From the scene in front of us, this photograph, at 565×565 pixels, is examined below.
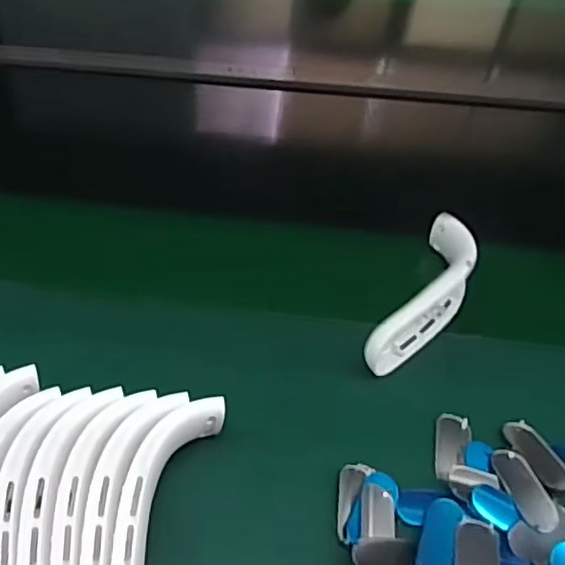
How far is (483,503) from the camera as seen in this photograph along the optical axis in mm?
462

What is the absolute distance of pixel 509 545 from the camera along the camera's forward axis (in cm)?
44.0

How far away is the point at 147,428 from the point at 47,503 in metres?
0.081

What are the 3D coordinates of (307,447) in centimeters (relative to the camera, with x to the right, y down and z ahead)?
(1.5, 12.3, 47.9)

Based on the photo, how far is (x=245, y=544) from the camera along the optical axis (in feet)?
1.454

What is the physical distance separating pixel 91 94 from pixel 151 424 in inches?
56.76

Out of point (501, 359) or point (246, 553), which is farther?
point (501, 359)

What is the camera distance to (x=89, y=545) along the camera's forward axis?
0.364 metres

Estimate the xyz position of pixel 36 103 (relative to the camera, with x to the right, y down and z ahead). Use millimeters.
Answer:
(-623, -453, 1464)

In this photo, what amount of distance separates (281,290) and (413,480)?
1.176 feet

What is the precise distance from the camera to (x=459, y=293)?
0.600m

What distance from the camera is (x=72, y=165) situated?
169.8 centimetres

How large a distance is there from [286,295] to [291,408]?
30.7 cm

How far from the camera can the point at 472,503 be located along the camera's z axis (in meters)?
0.454

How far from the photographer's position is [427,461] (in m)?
0.484

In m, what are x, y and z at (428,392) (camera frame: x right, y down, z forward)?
(0.112, 0.087, 0.526)

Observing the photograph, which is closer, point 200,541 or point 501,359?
point 200,541

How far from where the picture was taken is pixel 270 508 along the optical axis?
45.7cm

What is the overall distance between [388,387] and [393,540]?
0.123 metres

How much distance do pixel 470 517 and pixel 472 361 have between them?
306 mm
